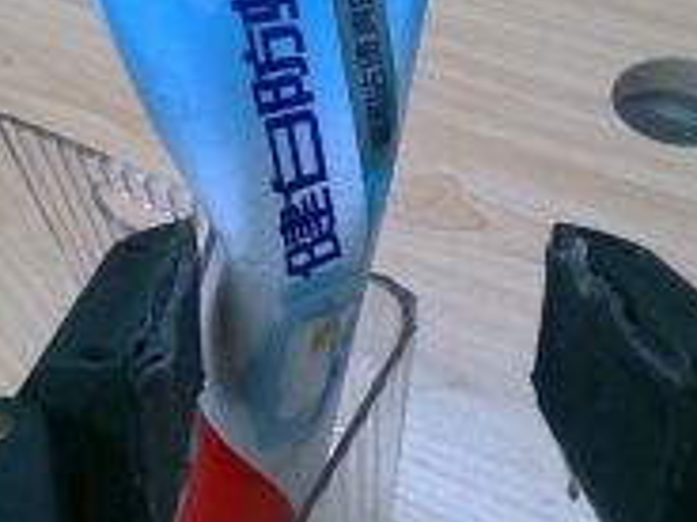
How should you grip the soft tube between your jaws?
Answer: Gently, without squeezing out its contents
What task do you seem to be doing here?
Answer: Picking up or placing a toothpaste tube
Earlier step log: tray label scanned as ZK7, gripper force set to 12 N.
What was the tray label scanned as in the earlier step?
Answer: The tray label was scanned as ZK7.
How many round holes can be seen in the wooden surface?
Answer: One
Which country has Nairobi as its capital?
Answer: Kenya
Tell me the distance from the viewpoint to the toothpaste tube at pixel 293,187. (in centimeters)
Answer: about 10.5 cm
